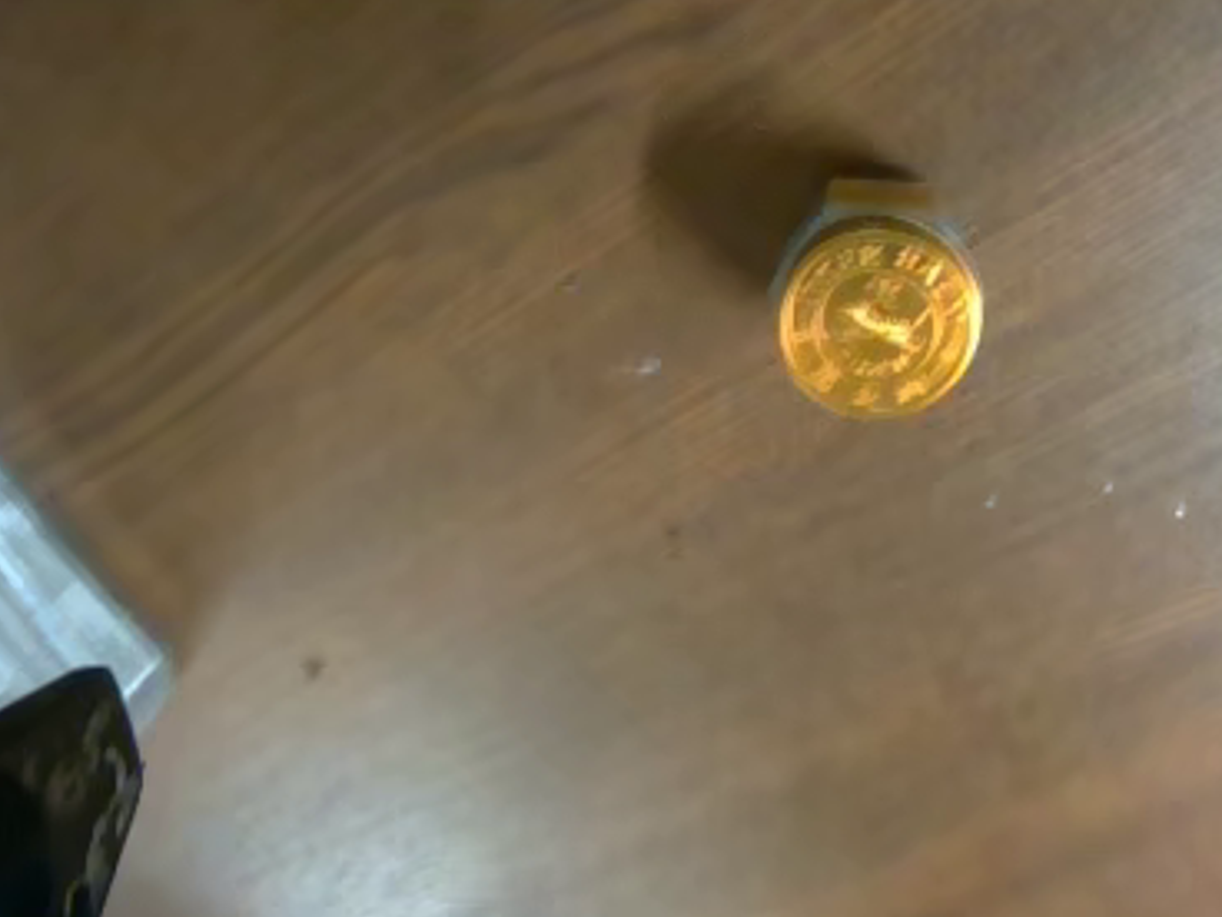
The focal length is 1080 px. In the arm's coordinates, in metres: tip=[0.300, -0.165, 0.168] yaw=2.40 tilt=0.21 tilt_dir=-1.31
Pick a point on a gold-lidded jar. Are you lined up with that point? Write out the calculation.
Gold-lidded jar: pixel (878, 280)
Going straight down, the gripper lands at: (768, 311)
Offset right in the picture ≈ 0.021 m
Offset up in the picture ≈ 0.008 m
Picture right, in the arm's axes = (cos(yaw), sin(yaw)) = (cos(2.40), sin(2.40)) = (-0.737, 0.675)
Picture up, in the arm's axes = (-sin(yaw), cos(yaw)) = (-0.675, -0.737)
Move = offset right × picture right + offset up × picture up = 0.021 × (-0.737, 0.675) + 0.008 × (-0.675, -0.737) = (-0.021, 0.008) m
Target = tip + move = (0.300, -0.165) + (-0.021, 0.008) = (0.279, -0.157) m
Distance to move = √((-0.021)² + 0.008²) = 0.022 m
Lined up (within 0.02 m)? 0.022 ≥ 0.02, so no
